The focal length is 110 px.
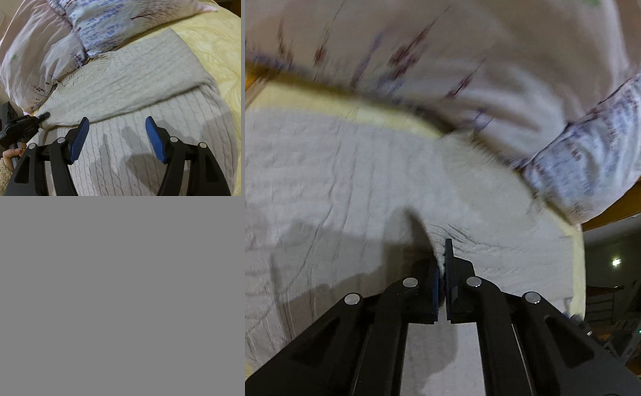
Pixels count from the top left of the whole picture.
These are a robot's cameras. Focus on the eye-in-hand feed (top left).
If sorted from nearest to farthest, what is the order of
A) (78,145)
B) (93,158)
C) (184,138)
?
1. (78,145)
2. (184,138)
3. (93,158)

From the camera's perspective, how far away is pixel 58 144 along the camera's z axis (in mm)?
69

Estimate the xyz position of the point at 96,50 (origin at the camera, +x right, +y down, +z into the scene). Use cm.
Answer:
(-7.2, -14.3, 30.5)

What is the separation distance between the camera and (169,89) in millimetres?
151

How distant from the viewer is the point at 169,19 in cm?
25.8

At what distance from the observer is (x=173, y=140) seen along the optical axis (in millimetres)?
74

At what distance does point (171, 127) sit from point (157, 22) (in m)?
0.31

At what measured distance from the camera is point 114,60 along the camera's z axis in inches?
10.32

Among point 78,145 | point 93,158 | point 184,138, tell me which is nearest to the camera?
point 78,145

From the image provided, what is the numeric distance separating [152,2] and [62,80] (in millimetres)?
391

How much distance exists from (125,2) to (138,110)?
0.27m

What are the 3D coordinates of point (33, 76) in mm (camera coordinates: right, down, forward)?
(-312, -72, 296)

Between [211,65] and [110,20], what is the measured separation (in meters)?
0.27

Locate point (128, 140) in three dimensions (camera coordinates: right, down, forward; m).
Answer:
(0.011, 0.060, 0.148)

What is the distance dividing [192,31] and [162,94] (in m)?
0.21

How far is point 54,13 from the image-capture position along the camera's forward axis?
8.08 inches

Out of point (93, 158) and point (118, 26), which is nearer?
point (93, 158)

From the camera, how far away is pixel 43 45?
24.7 cm

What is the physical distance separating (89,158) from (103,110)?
0.303 feet

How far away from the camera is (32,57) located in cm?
24.7

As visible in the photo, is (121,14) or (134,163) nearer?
(134,163)

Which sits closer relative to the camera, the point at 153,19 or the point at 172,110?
the point at 172,110

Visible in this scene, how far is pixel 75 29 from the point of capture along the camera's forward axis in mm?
253
